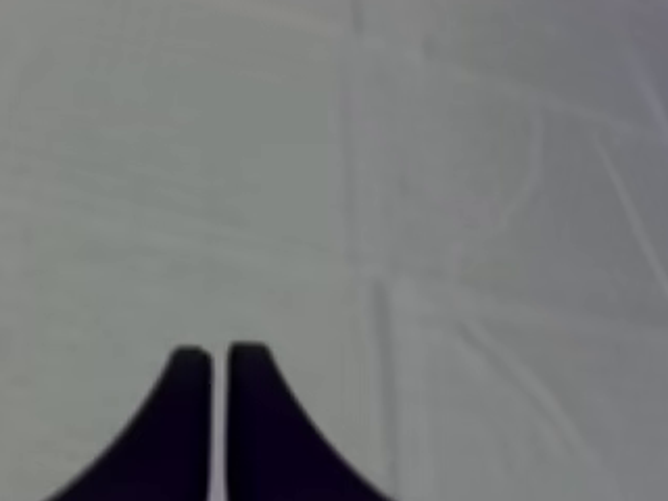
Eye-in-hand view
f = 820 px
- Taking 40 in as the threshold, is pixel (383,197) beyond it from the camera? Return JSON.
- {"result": false}
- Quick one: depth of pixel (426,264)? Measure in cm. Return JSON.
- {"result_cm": 37.5}
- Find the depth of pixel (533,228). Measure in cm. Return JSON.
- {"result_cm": 41.6}
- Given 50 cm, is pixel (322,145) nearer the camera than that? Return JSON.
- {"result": true}
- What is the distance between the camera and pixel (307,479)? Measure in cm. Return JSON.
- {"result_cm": 7.6}
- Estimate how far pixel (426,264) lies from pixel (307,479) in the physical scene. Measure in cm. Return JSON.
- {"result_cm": 30.3}
